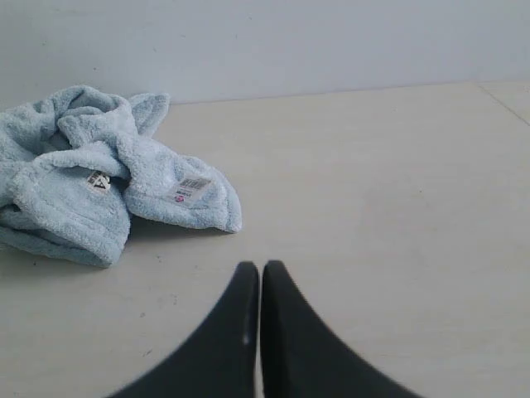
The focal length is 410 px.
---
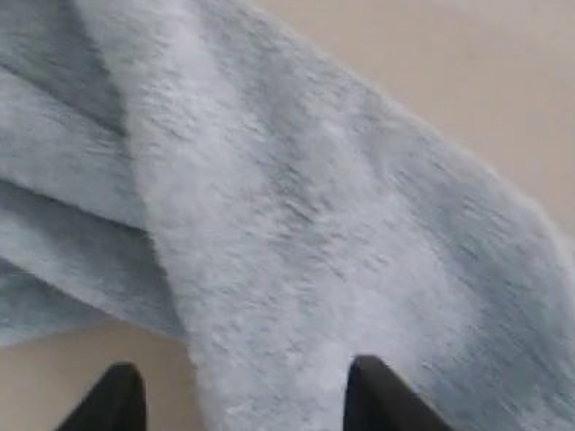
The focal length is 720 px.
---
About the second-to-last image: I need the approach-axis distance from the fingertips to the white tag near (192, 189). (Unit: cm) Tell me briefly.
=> Approximately 26.1 cm.
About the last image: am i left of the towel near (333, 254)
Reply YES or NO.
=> YES.
